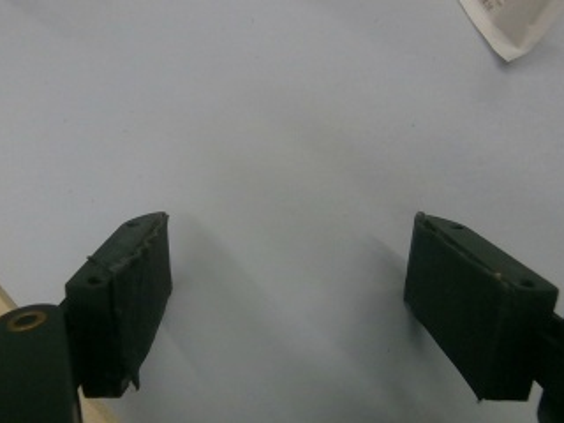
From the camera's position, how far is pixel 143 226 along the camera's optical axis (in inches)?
3.21

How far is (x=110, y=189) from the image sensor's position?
0.116 metres

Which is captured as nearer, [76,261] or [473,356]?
[473,356]

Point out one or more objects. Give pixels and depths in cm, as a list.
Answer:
- packet (510, 22): 15.2 cm

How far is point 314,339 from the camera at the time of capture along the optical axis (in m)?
0.102

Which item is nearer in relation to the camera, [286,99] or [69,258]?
[69,258]

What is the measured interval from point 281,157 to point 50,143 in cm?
7.6

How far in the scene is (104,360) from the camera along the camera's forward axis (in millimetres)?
64

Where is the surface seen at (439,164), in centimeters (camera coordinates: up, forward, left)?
(1.5, 12.7, -5.0)

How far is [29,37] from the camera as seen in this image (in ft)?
0.456

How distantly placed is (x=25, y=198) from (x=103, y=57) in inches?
2.37

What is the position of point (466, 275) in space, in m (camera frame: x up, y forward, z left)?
(-0.012, 0.074, -0.034)

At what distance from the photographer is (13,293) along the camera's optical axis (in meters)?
0.101

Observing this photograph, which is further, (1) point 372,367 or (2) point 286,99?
(2) point 286,99

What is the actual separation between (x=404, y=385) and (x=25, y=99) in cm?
15.0

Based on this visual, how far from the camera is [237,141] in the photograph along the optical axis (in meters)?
0.126

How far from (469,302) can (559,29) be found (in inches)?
5.63

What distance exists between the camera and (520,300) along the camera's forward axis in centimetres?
6.4
